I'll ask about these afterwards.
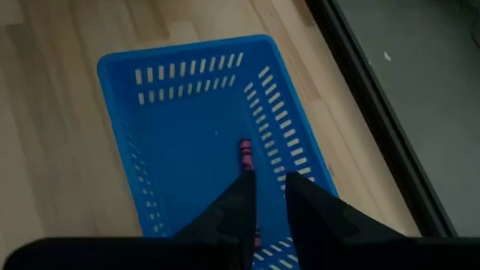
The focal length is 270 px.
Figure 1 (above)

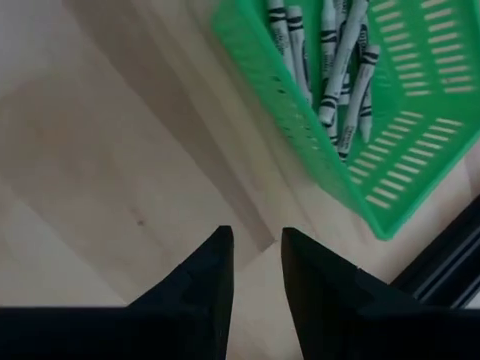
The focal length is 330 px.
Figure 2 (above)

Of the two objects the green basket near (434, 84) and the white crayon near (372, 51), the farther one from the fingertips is the green basket.
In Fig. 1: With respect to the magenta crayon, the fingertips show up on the right side of the frame.
